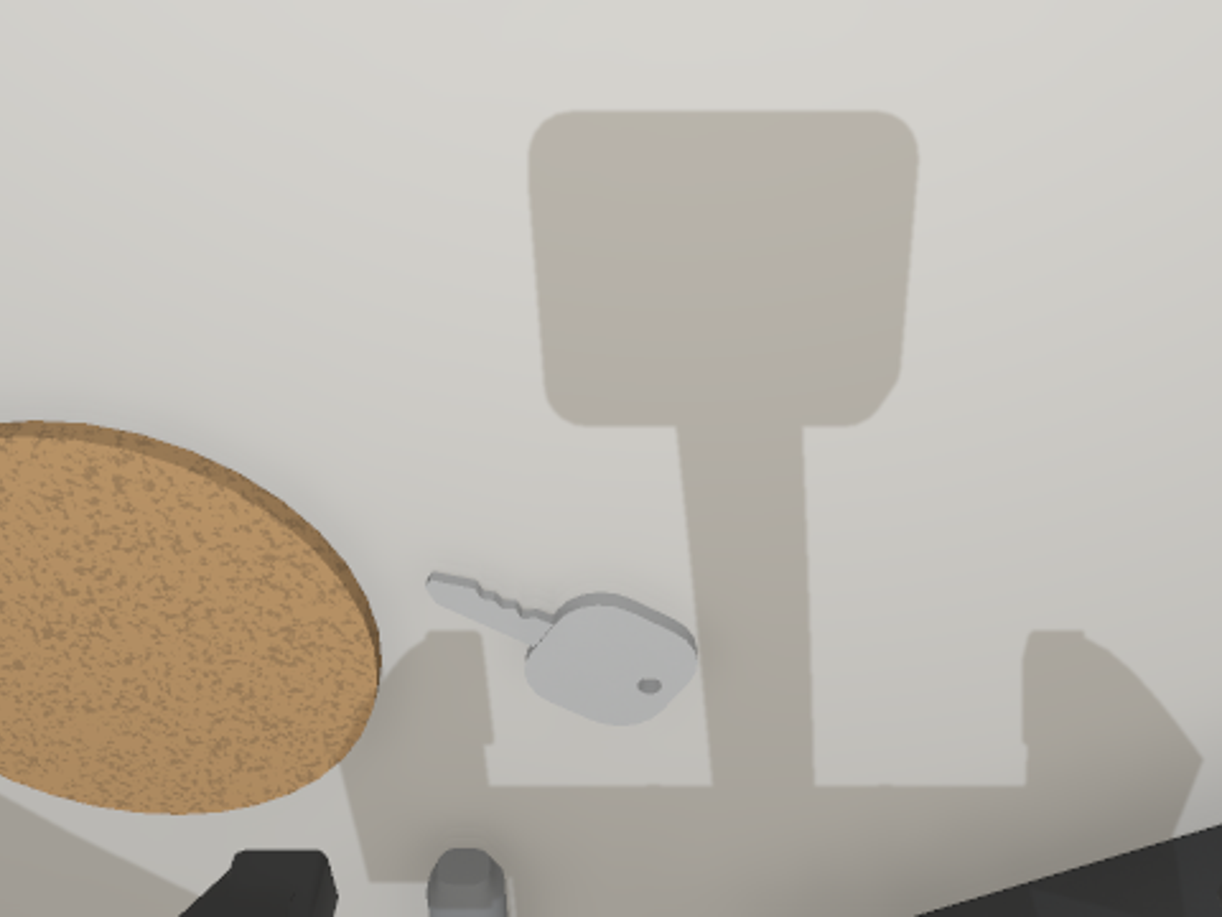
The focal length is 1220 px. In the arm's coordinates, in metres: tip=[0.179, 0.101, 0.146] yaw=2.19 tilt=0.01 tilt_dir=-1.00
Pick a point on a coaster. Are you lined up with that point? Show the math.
Coaster: at (110, 617)
Going straight down, the gripper lands at: (743, 391)
Gap right in the image ≈ -0.099 m
Gap up in the image ≈ -0.041 m
Image right, in the arm's axes = (cos(yaw), sin(yaw)) = (cos(2.19), sin(2.19)) = (-0.580, 0.814)
Image up, in the arm's axes = (-sin(yaw), cos(yaw)) = (-0.814, -0.580)
Move = gap right × image right + gap up × image up = -0.099 × (-0.580, 0.814) + (-0.041) × (-0.814, -0.580) = (0.091, -0.057) m
Goal = tip + move = (0.179, 0.101) + (0.091, -0.057) = (0.270, 0.044) m
Length of the move = √(0.091² + (-0.057)²) = 0.107 m
Lined up (within 0.02 m)? 0.107 ≥ 0.02, so no
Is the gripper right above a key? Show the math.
Key: at (586, 648)
Going straight down, the gripper lands at: (743, 391)
Gap right in the image ≈ -0.024 m
Gap up in the image ≈ -0.048 m
Image right, in the arm's axes = (cos(yaw), sin(yaw)) = (cos(2.19), sin(2.19)) = (-0.580, 0.814)
Image up, in the arm's axes = (-sin(yaw), cos(yaw)) = (-0.814, -0.580)
Move = gap right × image right + gap up × image up = -0.024 × (-0.580, 0.814) + (-0.048) × (-0.814, -0.580) = (0.053, 0.008) m
Goal = tip + move = (0.179, 0.101) + (0.053, 0.008) = (0.232, 0.109) m
Length of the move = √(0.053² + 0.008²) = 0.054 m
Lined up (within 0.02 m)? 0.054 ≥ 0.02, so no
